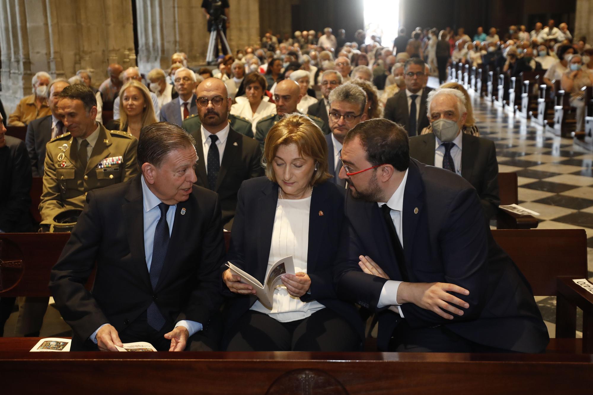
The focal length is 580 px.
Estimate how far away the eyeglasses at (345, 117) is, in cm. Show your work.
Edges: (328, 114), (361, 115)
True size ≈ 24.4 cm
Apparent size = √((361 - 328)² + (115 - 114)²) = 33 px
Distance = focal length · true size / apparent size = 580 · 24.4 / 33 = 428.8 cm
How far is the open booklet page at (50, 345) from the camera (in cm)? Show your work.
Edges: (30, 349), (70, 349)
True size ≈ 17.1 cm
Apparent size = 70 - 30 = 40 px
Distance = focal length · true size / apparent size = 580 · 17.1 / 40 = 247.9 cm
